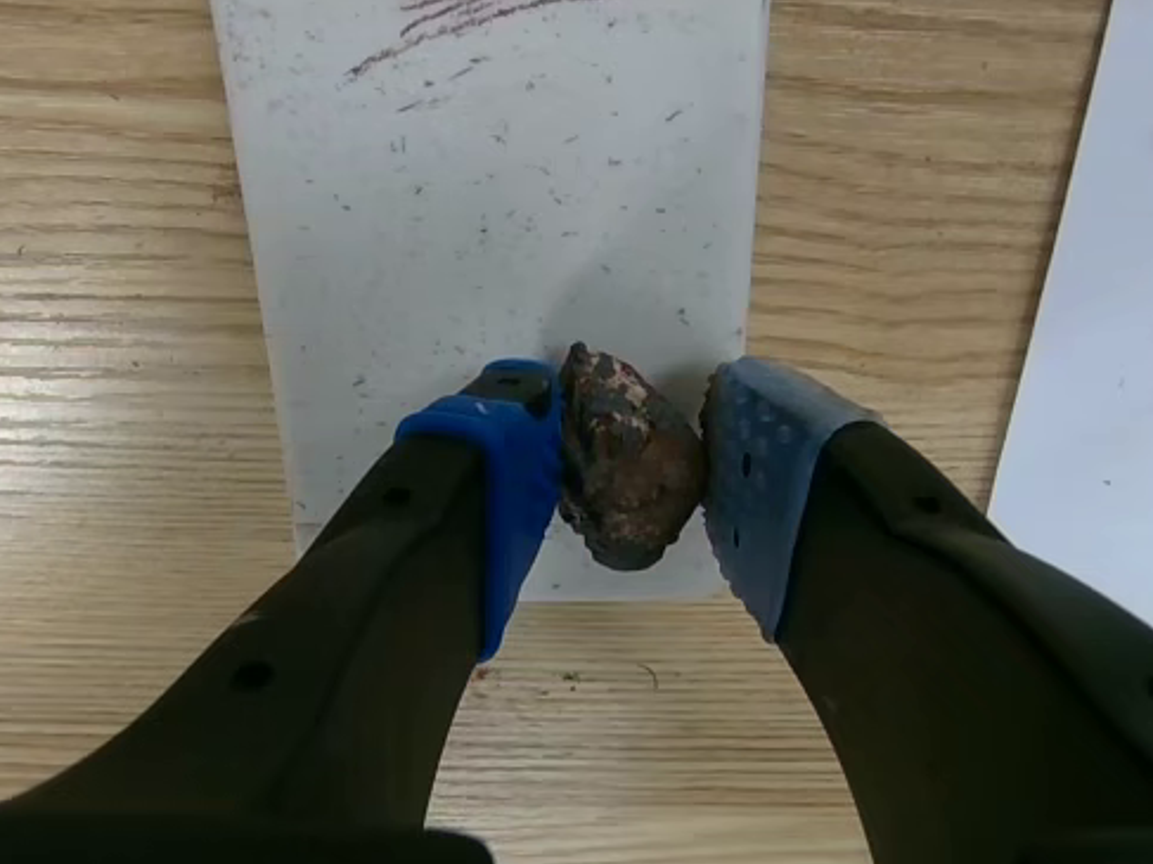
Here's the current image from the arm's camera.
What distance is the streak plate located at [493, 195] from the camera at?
around 10.8 centimeters
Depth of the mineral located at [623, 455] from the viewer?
around 13.3 centimeters
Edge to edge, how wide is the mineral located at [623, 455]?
around 2.1 centimeters
